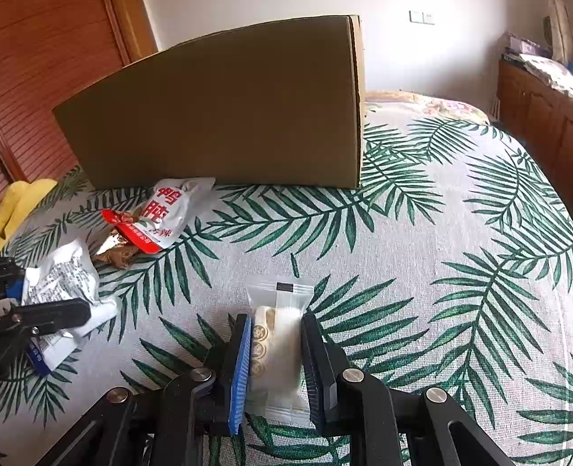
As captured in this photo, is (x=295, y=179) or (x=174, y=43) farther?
(x=174, y=43)

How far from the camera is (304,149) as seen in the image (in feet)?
0.601

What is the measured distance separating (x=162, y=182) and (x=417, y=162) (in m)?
0.226

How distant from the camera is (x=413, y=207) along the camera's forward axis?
0.176m

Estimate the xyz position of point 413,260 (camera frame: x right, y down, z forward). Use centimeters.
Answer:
(7.3, 1.5, 14.6)

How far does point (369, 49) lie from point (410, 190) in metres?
1.844

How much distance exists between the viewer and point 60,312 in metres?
0.111

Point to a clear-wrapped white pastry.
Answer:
[278,335]

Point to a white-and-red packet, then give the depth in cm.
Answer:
(168,216), 19.7 cm

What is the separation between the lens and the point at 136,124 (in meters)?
0.194

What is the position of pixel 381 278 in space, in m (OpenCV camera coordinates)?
(0.051, 0.024, 0.141)

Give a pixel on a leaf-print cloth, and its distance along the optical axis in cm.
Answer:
(439, 241), 15.2 cm

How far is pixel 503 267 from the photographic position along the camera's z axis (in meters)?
0.129

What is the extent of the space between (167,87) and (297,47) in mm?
96

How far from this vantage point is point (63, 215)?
25.9cm

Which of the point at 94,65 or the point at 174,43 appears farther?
the point at 174,43

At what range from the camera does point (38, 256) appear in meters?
0.210

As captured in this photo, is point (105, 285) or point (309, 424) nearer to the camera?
point (309, 424)

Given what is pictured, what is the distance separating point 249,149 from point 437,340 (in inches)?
6.69

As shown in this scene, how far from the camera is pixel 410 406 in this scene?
0.065 m
